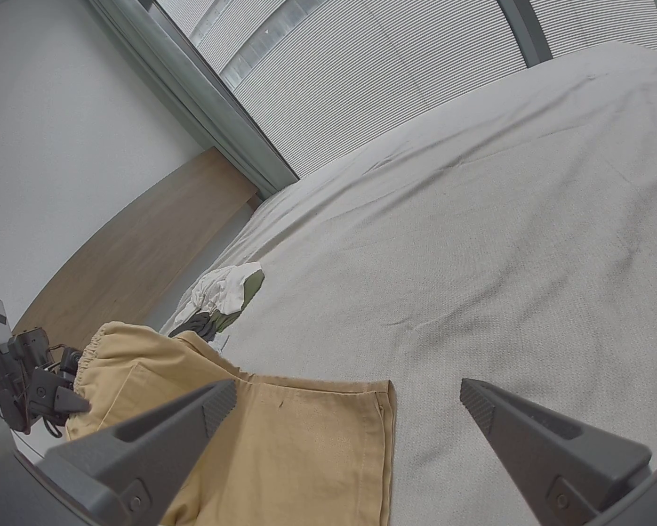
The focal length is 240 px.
What depth does the camera see the spot at pixel [257, 450] at?
=> 22.9 cm.
depth of the spot at pixel [284, 62]
=> 100.5 cm.
what is distance of the spot at pixel [561, 193] to the camera
=> 20.2 cm.
How far from the camera would you say the spot at pixel [279, 471] is?
=> 19.5 cm.
Are the camera and the spot at pixel [278, 311] less than 76 cm apart? Return a boolean.
=> True
